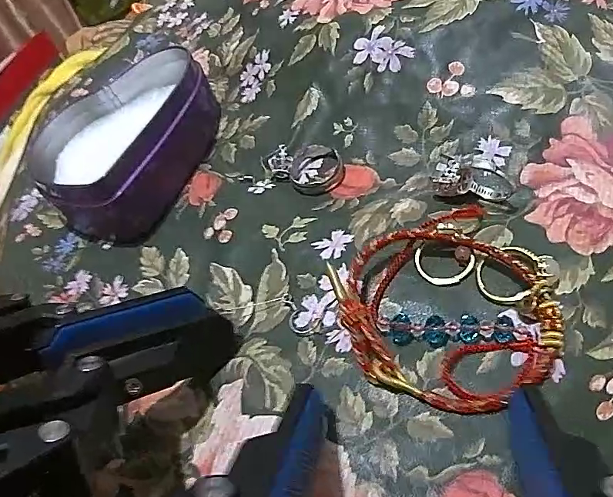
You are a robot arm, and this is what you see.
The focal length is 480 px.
Input: The spot at pixel (372,409) vs the spot at pixel (411,172), which is nearer the lens?
A. the spot at pixel (411,172) B. the spot at pixel (372,409)
Output: B
Input: the spot at pixel (508,81) or the spot at pixel (294,487) nearer to camera
A. the spot at pixel (294,487) B. the spot at pixel (508,81)
Output: A
Input: For this photo, is the spot at pixel (361,278) or the spot at pixel (25,413) closer to the camera?
A. the spot at pixel (25,413) B. the spot at pixel (361,278)
Output: A
Input: I'd like to know the distance between the spot at pixel (529,492) and the spot at pixel (361,278).
A. 3.8 centimeters B. 8.1 centimeters C. 1.8 centimeters
Output: B
Input: how far the spot at pixel (411,172) from the spot at pixel (294,487)
A. 11.9 centimeters B. 8.2 centimeters
Output: A
Input: What's the depth to the spot at pixel (529,492)?
A. 2.0 centimeters B. 3.9 centimeters C. 1.0 centimeters D. 7.8 centimeters
Output: D
